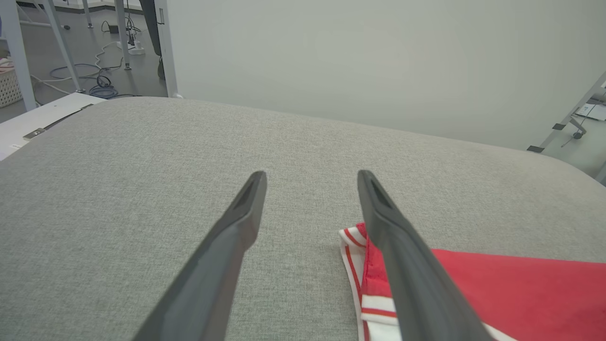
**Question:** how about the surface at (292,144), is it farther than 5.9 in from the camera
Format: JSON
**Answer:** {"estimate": true}

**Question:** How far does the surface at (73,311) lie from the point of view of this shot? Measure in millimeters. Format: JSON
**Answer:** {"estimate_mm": 146}

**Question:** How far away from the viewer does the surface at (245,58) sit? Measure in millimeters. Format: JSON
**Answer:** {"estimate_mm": 594}

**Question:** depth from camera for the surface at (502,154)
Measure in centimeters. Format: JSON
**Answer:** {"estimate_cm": 47}

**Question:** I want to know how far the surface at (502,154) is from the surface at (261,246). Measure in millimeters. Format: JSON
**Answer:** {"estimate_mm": 535}

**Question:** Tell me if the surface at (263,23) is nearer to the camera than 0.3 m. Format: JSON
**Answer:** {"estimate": false}

